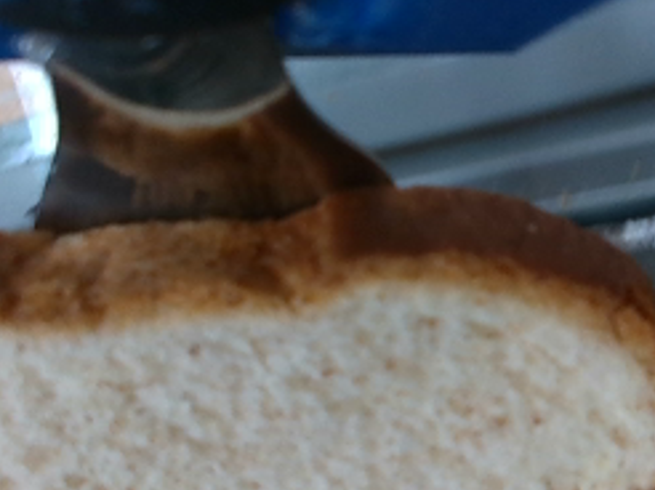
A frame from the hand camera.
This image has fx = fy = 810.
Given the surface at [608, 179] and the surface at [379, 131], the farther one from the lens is the surface at [379, 131].
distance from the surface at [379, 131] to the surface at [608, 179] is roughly 4.3 cm
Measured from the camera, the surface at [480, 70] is 14.3 cm away.
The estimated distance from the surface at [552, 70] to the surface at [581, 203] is 2.4 cm.
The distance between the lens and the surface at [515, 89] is 14.1 cm.
